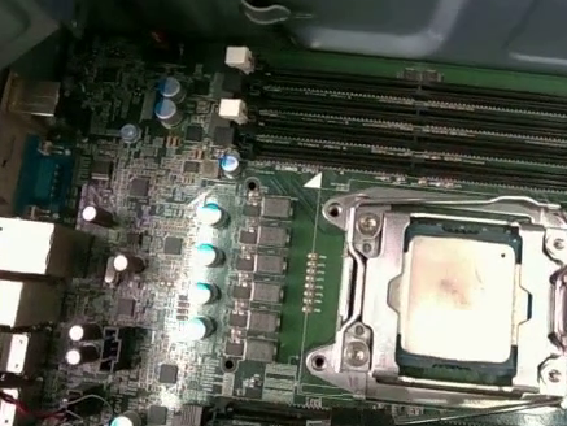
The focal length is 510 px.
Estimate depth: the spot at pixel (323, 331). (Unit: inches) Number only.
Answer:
7.3
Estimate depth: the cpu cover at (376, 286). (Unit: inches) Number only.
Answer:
7.1
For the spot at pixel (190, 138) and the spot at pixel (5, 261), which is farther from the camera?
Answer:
spot at pixel (190, 138)
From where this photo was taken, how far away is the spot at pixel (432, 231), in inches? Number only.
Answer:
7.3
